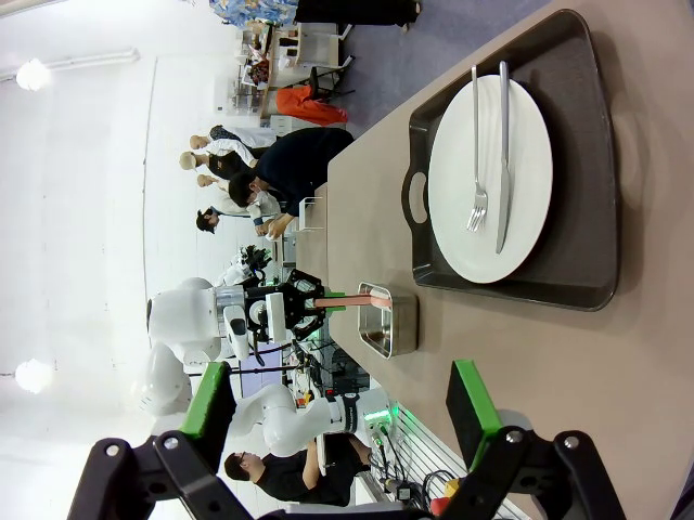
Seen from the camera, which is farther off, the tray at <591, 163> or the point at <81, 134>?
The point at <81, 134>.

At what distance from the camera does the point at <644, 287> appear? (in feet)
About 0.9 feet.

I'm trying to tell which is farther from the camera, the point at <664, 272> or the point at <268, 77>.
The point at <268, 77>.

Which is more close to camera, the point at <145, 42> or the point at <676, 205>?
The point at <676, 205>.

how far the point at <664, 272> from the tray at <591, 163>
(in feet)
About 0.4 feet.

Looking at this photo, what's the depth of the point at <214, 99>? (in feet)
About 13.3 feet.

